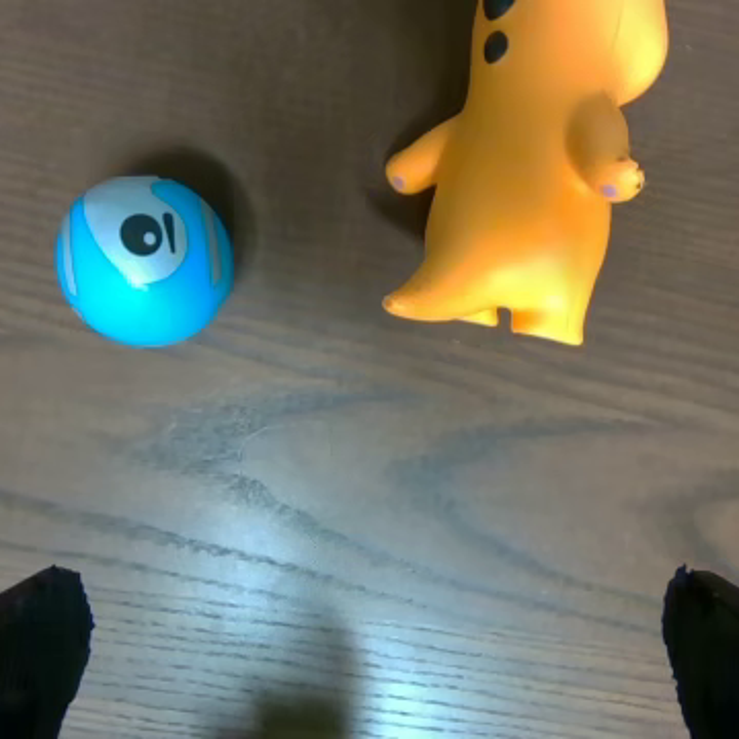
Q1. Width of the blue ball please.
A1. About 56mm

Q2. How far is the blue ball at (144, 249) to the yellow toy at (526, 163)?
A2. About 122mm

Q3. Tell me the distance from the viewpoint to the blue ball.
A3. About 207mm

